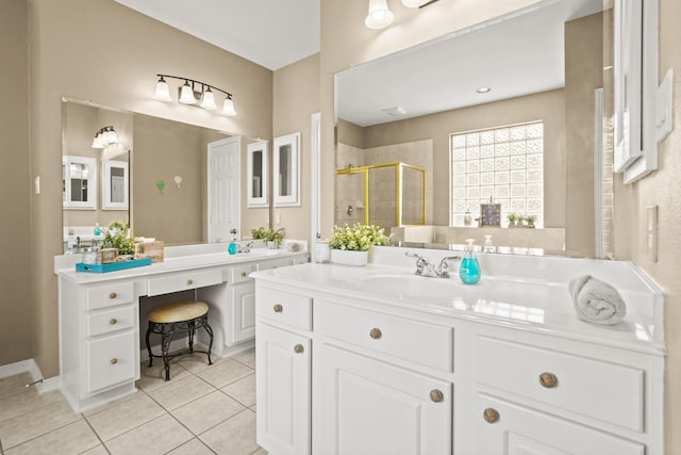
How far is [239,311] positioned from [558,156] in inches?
98.8

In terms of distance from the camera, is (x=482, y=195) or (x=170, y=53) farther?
(x=170, y=53)

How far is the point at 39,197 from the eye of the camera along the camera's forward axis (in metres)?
2.20

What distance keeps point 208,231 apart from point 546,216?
2.73 metres

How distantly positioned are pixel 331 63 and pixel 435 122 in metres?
0.90

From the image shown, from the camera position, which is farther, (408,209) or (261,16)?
(261,16)

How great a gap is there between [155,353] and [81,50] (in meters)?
2.44

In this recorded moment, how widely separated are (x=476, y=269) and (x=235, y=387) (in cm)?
190

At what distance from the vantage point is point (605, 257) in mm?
1283

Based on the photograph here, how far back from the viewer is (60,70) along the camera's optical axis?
7.29 feet

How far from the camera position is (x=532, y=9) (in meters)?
1.41

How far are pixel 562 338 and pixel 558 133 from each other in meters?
0.94

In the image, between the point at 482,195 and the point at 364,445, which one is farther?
the point at 482,195

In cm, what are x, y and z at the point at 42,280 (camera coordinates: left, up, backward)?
(206, -37, -222)

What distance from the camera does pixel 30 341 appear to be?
2.52 m

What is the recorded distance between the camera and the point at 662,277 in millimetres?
765

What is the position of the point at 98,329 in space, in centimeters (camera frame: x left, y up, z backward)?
(151, -64, -199)

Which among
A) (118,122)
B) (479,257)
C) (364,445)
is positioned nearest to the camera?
(364,445)

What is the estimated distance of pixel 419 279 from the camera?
1569 mm

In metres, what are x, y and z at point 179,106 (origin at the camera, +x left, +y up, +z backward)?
(1.45, 1.09, -2.89)

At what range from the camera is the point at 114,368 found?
6.79 ft

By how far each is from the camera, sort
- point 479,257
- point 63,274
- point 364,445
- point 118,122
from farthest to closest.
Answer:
1. point 118,122
2. point 63,274
3. point 479,257
4. point 364,445

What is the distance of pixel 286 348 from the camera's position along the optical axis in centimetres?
147
